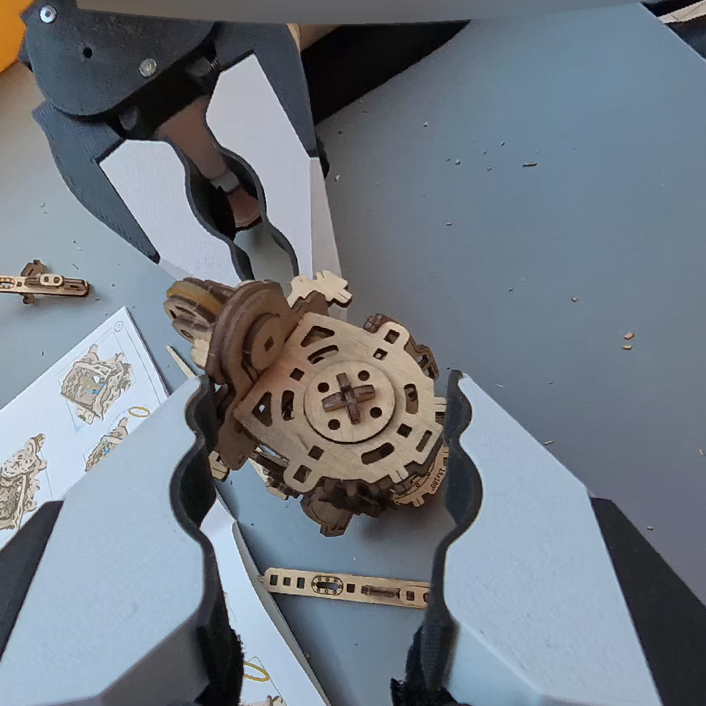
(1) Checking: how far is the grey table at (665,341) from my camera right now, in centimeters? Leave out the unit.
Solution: 21.1
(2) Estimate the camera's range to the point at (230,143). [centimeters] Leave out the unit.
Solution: 19.0
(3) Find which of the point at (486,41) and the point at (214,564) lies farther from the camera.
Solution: point at (486,41)
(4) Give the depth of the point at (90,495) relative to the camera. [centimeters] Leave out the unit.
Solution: 8.8
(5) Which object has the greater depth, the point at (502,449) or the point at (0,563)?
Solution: point at (502,449)
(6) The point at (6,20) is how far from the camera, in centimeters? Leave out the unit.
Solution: 43.8
